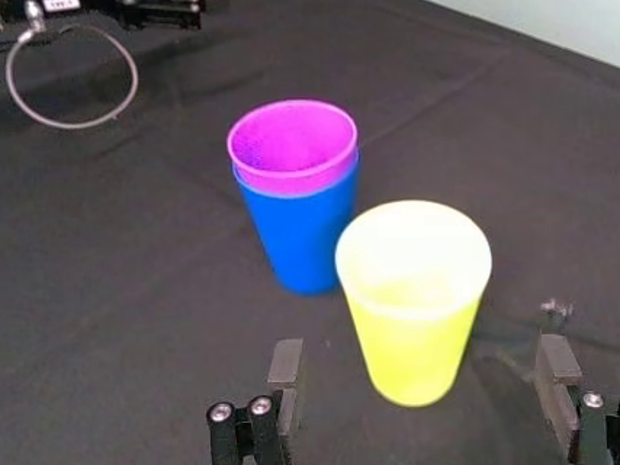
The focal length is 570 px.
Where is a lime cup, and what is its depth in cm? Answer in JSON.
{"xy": [414, 297], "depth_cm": 27.6}
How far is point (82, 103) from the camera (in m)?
0.490
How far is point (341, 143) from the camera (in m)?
0.303
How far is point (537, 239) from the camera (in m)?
0.357
